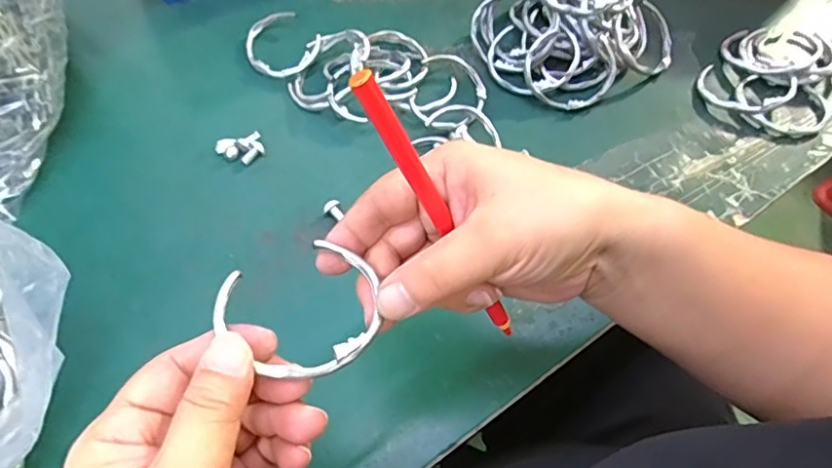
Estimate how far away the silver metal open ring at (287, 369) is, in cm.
22.2
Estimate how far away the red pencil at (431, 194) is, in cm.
23.7
